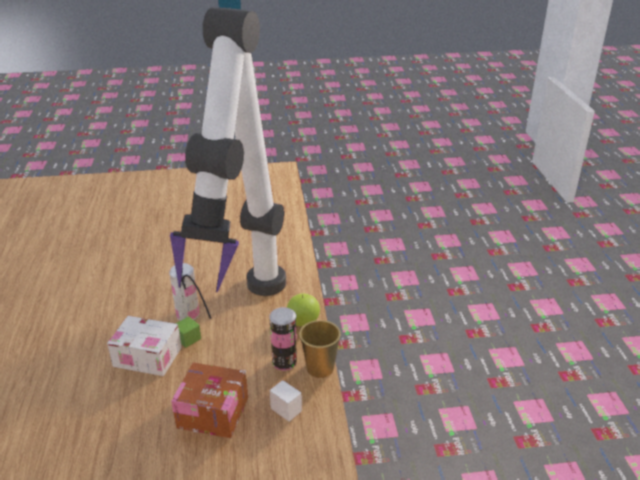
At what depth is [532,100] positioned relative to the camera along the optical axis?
14.261 feet

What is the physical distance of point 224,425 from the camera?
1238 millimetres

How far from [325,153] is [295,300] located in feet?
9.313

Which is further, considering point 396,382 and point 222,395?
point 396,382

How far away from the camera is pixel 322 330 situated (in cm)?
139.8

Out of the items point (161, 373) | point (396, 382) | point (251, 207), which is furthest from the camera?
point (396, 382)

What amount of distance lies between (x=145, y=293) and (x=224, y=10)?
2.394 feet

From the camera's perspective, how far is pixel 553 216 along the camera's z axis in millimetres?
3589

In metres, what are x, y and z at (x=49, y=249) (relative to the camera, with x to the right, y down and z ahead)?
(-0.723, 0.025, 1.789)

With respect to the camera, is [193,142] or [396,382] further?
[396,382]

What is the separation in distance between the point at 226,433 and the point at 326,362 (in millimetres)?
244

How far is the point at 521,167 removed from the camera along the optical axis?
4.067m

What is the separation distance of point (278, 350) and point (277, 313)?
0.080 metres

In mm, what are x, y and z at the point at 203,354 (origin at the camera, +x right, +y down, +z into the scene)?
(-252, 247, 1446)

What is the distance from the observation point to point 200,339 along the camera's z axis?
1.483m

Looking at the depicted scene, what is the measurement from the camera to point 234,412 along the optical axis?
1255mm

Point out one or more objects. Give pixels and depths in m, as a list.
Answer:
- cup [320, 356]: 1.339 m
- box [145, 345]: 1.372 m

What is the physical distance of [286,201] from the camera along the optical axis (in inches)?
78.50
